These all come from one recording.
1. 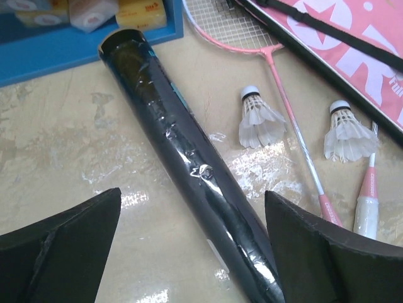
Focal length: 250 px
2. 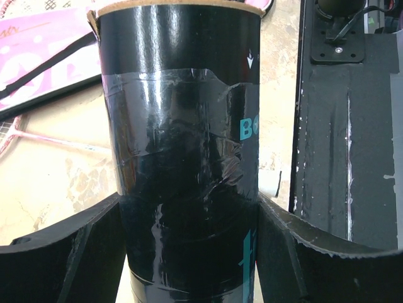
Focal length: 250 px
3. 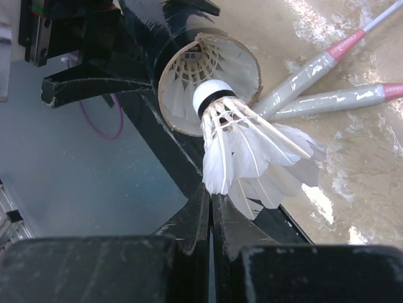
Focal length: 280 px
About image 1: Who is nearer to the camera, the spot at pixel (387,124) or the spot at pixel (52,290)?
the spot at pixel (52,290)
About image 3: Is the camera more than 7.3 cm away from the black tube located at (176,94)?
yes
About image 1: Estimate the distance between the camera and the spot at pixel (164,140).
about 28.8 cm
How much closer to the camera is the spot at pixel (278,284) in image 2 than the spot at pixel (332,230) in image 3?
28.3 cm
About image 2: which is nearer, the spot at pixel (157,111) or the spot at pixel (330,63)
the spot at pixel (157,111)
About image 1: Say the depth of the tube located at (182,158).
about 28.3 cm
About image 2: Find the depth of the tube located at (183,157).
about 8.4 cm
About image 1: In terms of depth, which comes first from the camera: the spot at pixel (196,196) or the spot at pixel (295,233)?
the spot at pixel (295,233)
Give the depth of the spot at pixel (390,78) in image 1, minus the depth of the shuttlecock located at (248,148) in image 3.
22.2 cm
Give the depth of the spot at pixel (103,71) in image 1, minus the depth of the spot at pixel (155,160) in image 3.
-13.1 cm
